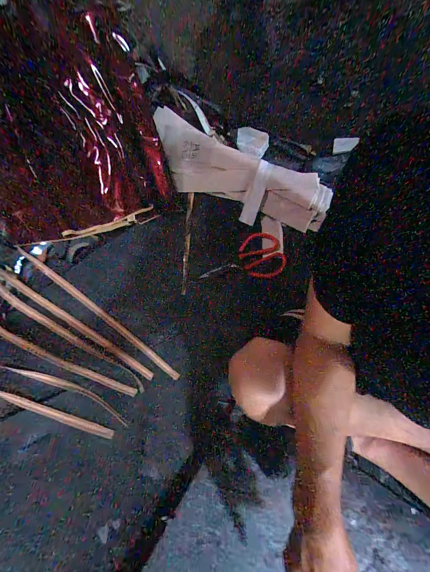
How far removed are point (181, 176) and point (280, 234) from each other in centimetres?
28.8

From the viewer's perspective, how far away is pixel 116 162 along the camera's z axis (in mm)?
576

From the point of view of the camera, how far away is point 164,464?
0.474 meters

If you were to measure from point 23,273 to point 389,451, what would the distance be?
803 mm

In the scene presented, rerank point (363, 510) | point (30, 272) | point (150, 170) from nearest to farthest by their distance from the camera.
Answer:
point (363, 510)
point (30, 272)
point (150, 170)

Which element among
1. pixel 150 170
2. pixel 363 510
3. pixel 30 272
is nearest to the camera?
pixel 363 510

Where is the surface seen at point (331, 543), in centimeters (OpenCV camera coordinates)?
(13.1, 29.1, 28.0)

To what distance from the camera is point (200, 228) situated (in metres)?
0.646

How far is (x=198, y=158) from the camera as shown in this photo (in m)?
0.627

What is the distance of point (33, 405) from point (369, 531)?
65.2 cm

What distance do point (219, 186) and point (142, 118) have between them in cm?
23.0

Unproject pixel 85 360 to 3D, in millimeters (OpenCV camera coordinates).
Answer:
(-267, 154, 513)

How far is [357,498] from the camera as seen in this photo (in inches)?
17.89

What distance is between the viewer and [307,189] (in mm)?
643

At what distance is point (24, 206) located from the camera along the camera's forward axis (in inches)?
21.29

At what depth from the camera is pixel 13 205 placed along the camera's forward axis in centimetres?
52.9

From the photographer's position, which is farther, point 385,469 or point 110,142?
point 110,142

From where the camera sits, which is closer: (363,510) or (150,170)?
(363,510)

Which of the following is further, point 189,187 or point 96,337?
point 189,187

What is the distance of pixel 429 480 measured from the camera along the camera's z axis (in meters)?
0.417

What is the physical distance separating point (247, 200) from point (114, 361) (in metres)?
0.495

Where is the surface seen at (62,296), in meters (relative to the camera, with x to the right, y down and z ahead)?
(-0.325, 0.023, 0.530)

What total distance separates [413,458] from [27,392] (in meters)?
0.713
